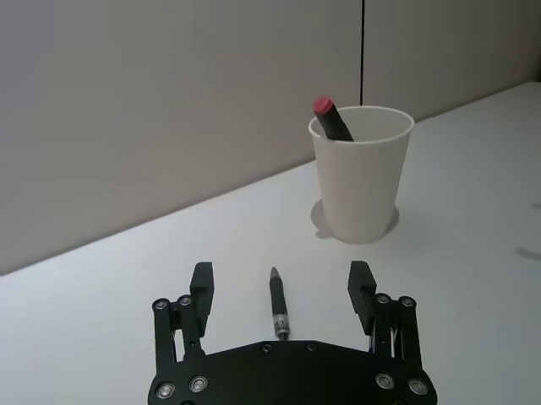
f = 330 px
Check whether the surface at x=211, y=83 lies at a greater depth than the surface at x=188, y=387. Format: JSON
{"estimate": true}
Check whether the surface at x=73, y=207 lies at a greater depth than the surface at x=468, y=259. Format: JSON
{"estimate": true}
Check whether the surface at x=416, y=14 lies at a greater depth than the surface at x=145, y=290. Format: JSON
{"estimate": true}
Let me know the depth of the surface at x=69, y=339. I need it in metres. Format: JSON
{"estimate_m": 0.274}
